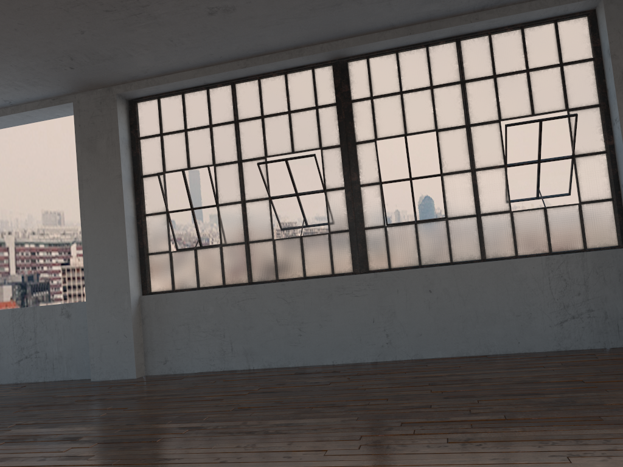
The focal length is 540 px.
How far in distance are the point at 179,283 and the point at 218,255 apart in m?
0.55

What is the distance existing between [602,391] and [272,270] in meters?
3.38

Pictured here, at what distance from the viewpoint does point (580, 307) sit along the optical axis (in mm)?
4983

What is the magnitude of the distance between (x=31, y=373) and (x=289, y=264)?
339cm

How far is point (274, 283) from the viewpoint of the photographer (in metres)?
5.70

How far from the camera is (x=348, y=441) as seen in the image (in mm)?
2770

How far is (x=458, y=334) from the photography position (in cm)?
523

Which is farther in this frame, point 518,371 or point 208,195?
point 208,195

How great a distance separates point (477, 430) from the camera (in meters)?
2.75

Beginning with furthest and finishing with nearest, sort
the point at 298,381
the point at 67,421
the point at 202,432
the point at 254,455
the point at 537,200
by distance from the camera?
the point at 537,200, the point at 298,381, the point at 67,421, the point at 202,432, the point at 254,455

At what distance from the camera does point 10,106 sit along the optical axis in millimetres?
6363

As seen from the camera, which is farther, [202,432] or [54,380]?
[54,380]

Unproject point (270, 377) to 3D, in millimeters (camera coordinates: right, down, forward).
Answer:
(-385, 1209, 5058)

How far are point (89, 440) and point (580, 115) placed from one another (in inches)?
195

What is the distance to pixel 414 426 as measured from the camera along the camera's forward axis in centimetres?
293

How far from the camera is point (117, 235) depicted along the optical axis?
5965 millimetres

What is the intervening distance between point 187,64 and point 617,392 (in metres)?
4.88

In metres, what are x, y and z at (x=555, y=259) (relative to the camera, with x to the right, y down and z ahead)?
(2.28, 0.11, 5.05)

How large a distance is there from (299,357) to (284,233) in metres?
6.72

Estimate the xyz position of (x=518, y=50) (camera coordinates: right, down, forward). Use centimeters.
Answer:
(203, -195, 529)

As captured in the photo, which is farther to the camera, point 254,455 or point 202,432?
point 202,432

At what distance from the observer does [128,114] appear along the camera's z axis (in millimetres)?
6252

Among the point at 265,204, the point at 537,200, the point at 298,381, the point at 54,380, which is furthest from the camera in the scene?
the point at 537,200
